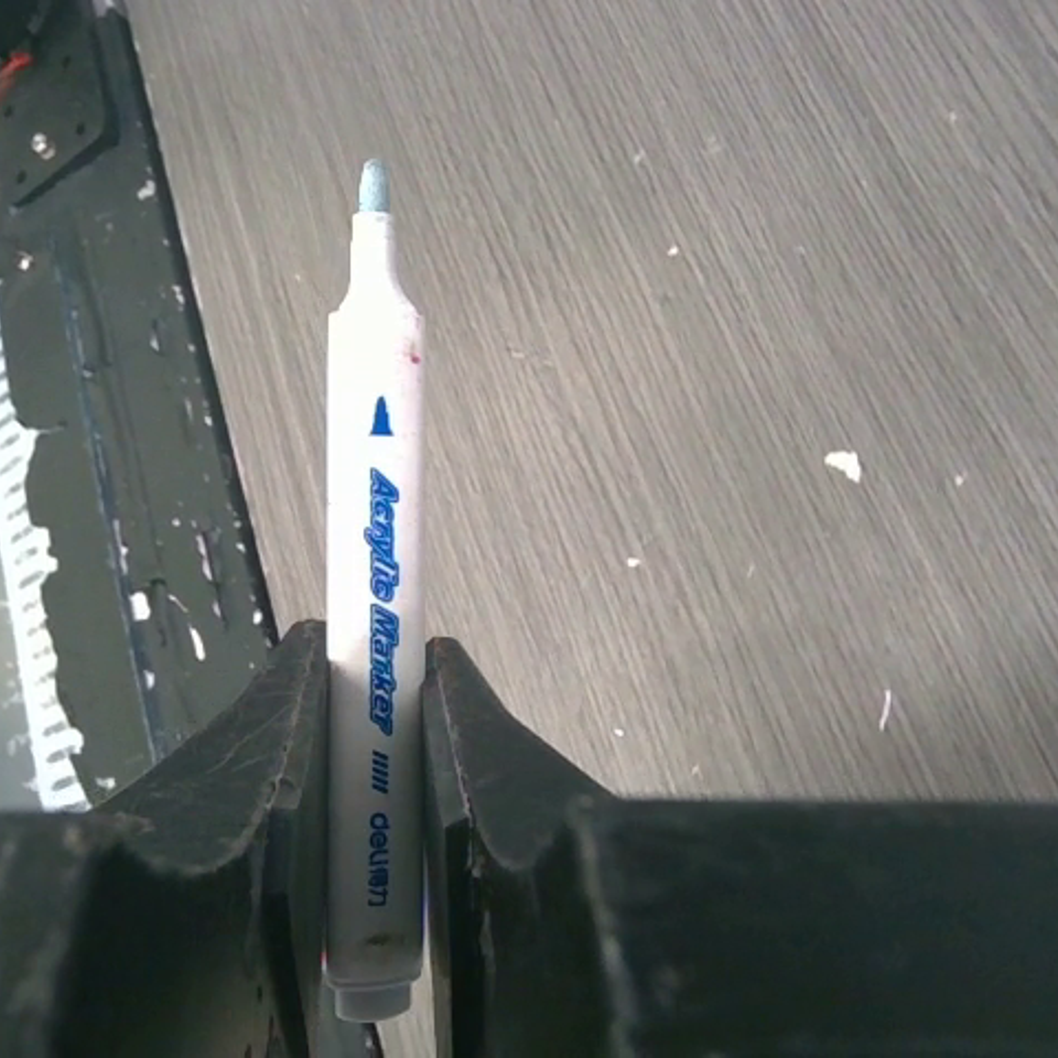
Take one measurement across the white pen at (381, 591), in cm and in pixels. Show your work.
Actual size ≈ 1.2 cm
Edges: (326, 591), (421, 592)
Apparent size = sqrt((421 - 326)^2 + (592 - 591)^2) = 95 px
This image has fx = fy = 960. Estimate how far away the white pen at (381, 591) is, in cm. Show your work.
Depth = focal length * actual size / apparent size = 960 * 1.2 / 95 = 12.1 cm
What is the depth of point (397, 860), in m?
0.11
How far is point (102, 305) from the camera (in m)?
0.41
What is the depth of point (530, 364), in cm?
30.6
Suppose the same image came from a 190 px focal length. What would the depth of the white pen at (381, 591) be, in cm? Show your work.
Depth = focal length * actual size / apparent size = 190 * 1.2 / 95 = 2.4 cm
